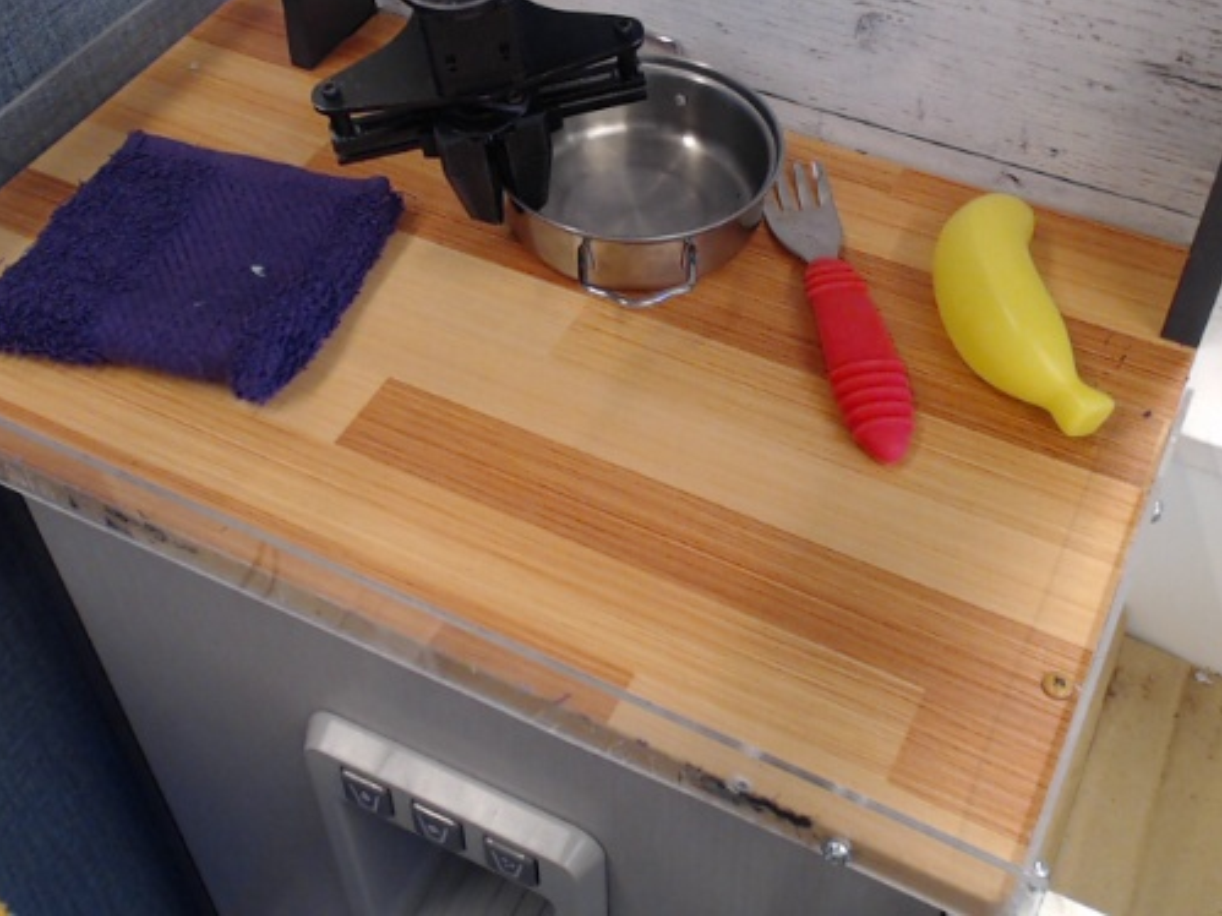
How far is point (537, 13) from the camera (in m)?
0.465
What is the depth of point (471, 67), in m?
0.442
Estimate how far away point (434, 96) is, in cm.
44.9
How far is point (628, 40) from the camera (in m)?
0.457
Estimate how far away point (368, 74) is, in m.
0.455
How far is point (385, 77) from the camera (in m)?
0.454
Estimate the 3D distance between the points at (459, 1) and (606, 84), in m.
0.076
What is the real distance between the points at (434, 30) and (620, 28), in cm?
6.3
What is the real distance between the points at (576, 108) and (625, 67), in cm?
2.1
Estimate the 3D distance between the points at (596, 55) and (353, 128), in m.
0.080
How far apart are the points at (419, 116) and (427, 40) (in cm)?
4.3
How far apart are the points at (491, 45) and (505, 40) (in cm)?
0.5
